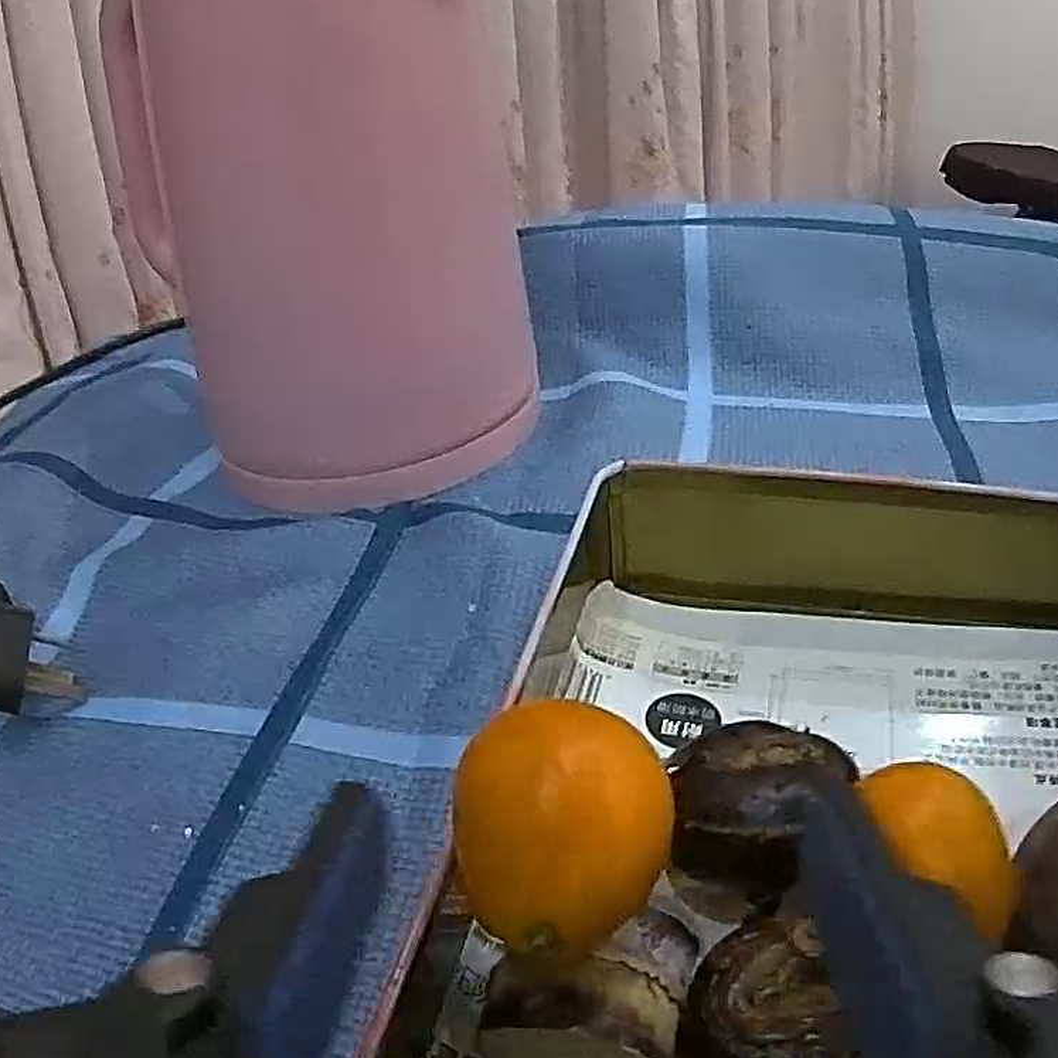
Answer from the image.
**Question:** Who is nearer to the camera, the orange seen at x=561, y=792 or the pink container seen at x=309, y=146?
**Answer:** Looking at the orange seen at x=561, y=792 and the pink container seen at x=309, y=146, what sits nearer the lens is the orange.

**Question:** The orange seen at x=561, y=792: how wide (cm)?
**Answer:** A gripper closing on the orange seen at x=561, y=792 needs an opening of about 3.1 cm.

